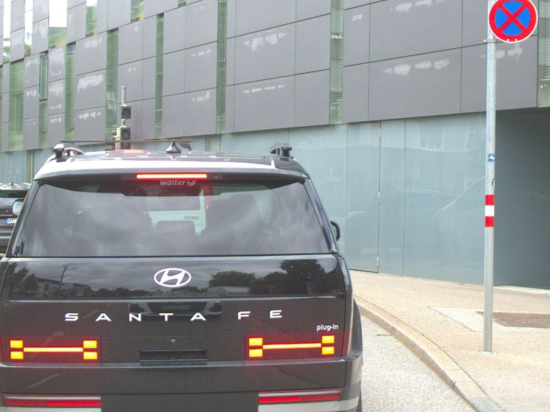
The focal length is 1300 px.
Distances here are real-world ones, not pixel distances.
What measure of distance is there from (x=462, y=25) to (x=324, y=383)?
16.1 metres

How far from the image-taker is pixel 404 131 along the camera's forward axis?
912 inches

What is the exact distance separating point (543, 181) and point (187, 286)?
15715 millimetres

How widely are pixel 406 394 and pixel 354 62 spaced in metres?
15.6

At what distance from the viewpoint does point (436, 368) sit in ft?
35.7

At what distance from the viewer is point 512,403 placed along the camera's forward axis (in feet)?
29.5

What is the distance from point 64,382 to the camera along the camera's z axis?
577cm

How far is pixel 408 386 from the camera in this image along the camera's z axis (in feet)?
32.7

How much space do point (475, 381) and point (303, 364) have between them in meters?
4.37

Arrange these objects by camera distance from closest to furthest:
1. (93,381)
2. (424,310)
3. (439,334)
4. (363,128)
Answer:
1. (93,381)
2. (439,334)
3. (424,310)
4. (363,128)

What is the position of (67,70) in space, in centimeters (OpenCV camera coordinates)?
(-674, -437, 4216)

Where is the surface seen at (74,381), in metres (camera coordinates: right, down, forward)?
(-0.90, 0.78, 5.78)

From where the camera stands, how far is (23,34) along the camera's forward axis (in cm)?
4693

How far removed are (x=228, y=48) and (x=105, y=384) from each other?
24616 millimetres

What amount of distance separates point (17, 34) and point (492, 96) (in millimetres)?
30820

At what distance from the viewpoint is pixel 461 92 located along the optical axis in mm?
21276

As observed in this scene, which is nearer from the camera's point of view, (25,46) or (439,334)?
(439,334)

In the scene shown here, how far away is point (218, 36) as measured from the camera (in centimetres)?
3059

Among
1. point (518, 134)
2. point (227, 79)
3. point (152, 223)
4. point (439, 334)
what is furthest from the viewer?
point (227, 79)

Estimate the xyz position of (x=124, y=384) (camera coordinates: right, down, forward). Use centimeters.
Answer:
(-68, 80, 586)

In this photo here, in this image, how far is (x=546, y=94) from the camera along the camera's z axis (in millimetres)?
19277

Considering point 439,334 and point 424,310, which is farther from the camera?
point 424,310

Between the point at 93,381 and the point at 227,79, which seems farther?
the point at 227,79
